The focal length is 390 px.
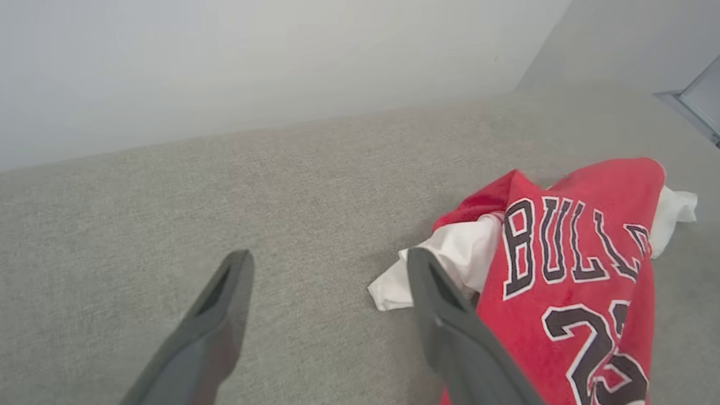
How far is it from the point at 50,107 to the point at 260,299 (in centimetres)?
31.5

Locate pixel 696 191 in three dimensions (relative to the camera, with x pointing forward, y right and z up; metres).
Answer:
(0.492, 0.417, 0.014)

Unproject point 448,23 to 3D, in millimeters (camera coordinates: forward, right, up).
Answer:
(523, 118, 241)

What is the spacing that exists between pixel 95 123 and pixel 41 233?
17.7 centimetres

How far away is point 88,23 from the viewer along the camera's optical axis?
0.332m

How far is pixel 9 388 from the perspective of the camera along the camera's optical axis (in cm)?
21.5

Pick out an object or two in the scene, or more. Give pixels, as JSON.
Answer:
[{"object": "garment", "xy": [574, 301]}]

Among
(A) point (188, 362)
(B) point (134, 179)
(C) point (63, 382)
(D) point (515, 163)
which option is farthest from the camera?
(D) point (515, 163)

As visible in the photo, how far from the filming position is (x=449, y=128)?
1.509 feet

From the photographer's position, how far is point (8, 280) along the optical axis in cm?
25.4

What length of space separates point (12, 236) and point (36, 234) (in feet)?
0.058

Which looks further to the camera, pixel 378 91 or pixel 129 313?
pixel 378 91

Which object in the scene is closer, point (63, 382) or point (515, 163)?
point (63, 382)

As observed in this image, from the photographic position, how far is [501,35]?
22.99 inches

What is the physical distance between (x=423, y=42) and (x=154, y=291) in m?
0.450

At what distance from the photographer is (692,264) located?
1.327 feet

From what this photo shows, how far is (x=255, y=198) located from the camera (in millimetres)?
337

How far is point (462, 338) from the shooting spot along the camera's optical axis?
0.249ft
